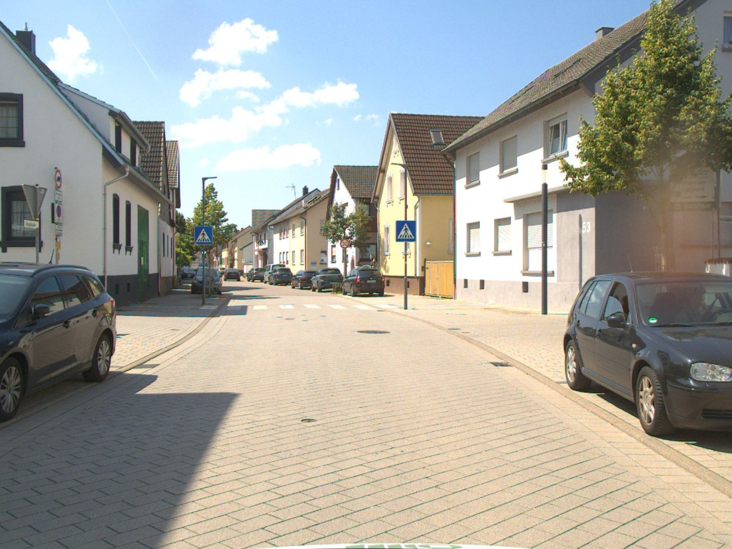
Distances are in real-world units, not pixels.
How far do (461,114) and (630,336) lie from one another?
37.1m

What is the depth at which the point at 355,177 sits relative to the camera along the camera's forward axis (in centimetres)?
5553

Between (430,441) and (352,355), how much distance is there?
20.5ft

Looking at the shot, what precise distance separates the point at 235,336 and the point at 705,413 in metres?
11.7

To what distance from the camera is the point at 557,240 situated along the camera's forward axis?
79.7 feet

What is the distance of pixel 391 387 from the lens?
9.23 meters

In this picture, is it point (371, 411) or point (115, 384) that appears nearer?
point (371, 411)

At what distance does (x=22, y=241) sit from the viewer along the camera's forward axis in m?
23.6

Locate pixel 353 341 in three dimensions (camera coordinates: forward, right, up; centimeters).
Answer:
(1471, -24, -128)

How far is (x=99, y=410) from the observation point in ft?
26.3

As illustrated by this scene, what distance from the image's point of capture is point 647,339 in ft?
23.2

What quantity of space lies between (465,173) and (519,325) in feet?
52.0

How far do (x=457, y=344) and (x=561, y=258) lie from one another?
10607 millimetres

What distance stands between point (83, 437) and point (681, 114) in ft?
41.3

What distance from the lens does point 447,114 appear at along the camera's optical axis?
4344 centimetres

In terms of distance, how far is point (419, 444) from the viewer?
6.38 m

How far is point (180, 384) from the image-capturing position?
9.72m

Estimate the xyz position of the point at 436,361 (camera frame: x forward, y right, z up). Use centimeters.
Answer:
(1186, 113, -133)

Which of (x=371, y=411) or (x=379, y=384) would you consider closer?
(x=371, y=411)

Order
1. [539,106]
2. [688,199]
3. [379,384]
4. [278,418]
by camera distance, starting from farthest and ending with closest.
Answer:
[539,106] → [688,199] → [379,384] → [278,418]

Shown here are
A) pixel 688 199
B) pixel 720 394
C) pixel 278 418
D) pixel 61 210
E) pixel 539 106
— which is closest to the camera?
pixel 720 394

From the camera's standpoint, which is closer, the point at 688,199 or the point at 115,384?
the point at 115,384

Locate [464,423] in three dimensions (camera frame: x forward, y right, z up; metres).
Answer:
(7.21, 0.96, -1.39)
